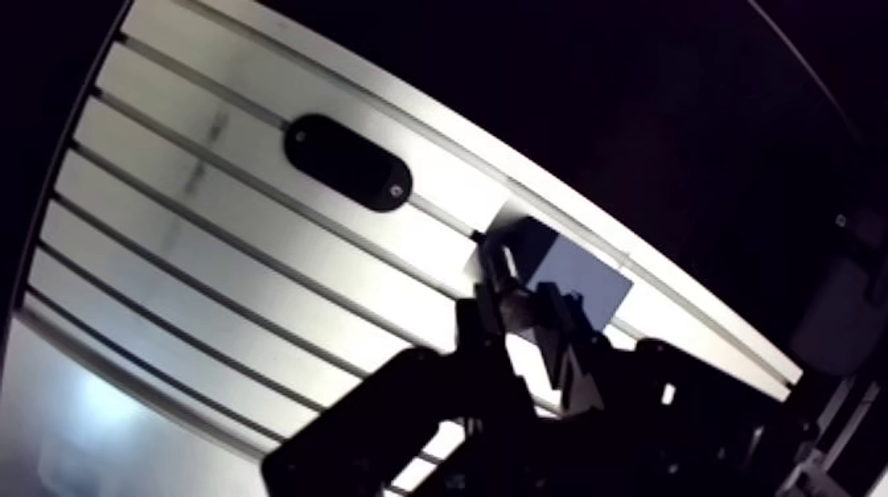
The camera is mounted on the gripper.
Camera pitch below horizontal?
74 deg.

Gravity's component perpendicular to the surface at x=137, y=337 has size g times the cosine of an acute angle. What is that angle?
0 deg.

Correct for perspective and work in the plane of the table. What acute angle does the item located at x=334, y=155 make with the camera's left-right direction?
32 deg.

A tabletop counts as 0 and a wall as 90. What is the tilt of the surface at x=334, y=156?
7 deg.

